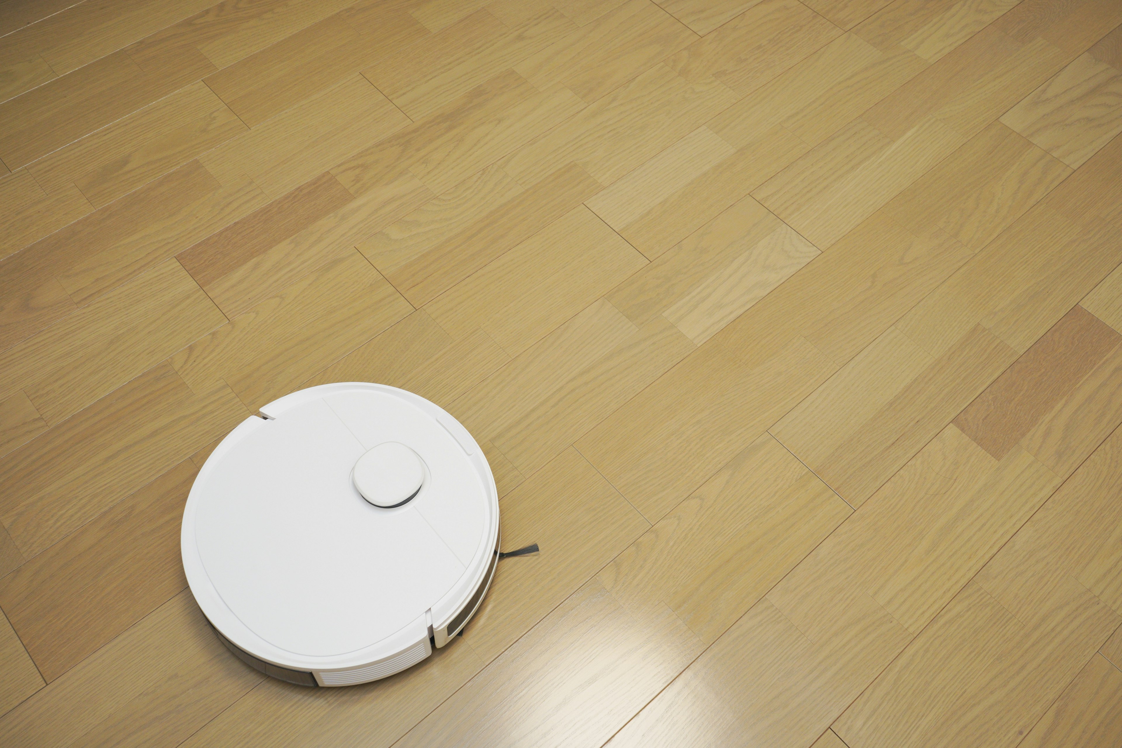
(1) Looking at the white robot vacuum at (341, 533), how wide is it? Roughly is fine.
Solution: To fit around the white robot vacuum at (341, 533), the fingers should spread 0.3m.
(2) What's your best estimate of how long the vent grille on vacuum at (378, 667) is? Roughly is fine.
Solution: At its longest, the vent grille on vacuum at (378, 667) measures roughly 0.1m.
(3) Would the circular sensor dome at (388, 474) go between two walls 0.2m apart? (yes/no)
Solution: yes
